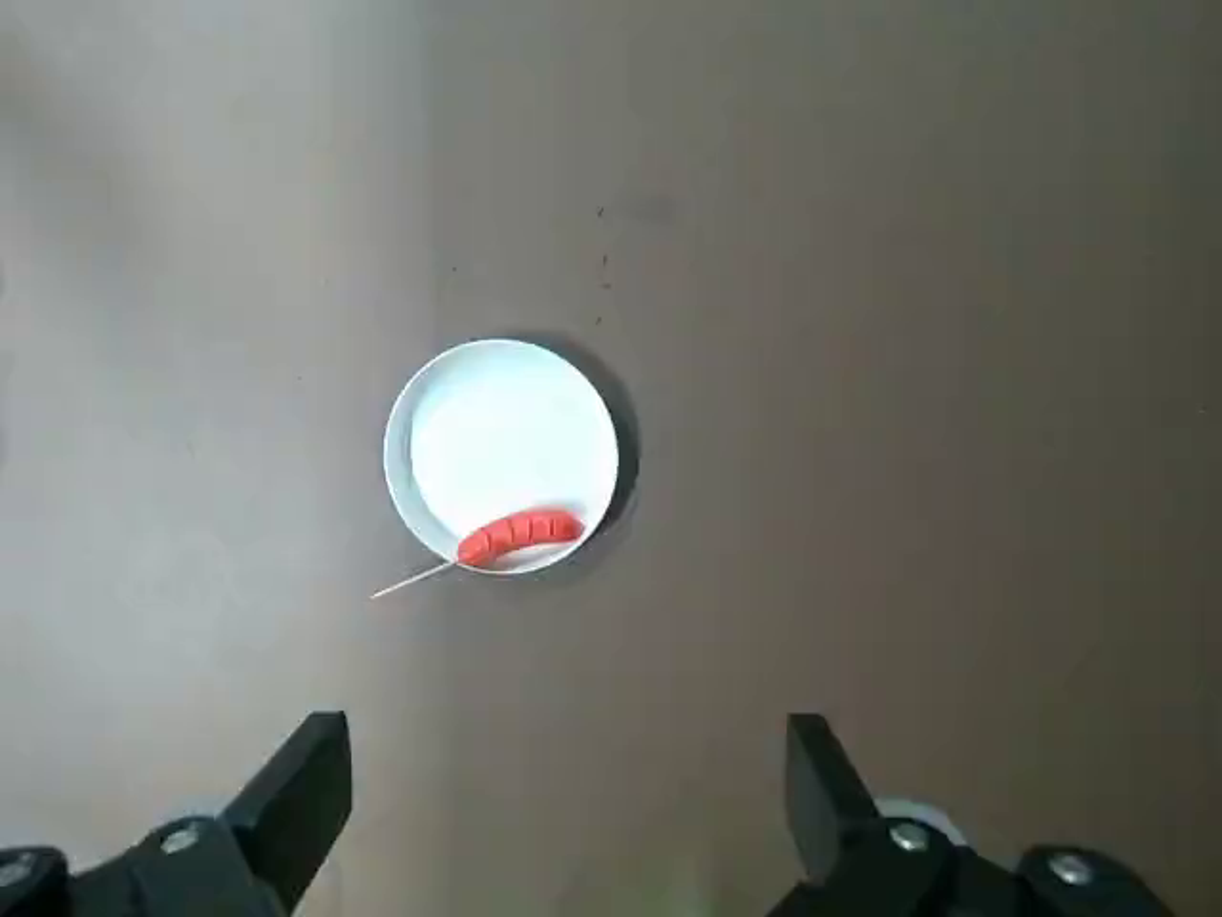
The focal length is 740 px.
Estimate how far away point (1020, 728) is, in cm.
60.4
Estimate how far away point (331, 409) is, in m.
0.600
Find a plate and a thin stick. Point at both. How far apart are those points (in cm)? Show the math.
Plate: pixel (499, 430), depth: about 59.3 cm
Thin stick: pixel (447, 564), depth: about 61.0 cm
Gap across the image: about 11.9 cm
Depth gap = 61.0 - 59.3 = 1.7 cm
Straight-line distance = sqrt(gap across the image^2 + depth gap^2) = sqrt(11.9^2 + 1.7^2) = 12.0 cm
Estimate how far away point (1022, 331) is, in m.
0.566
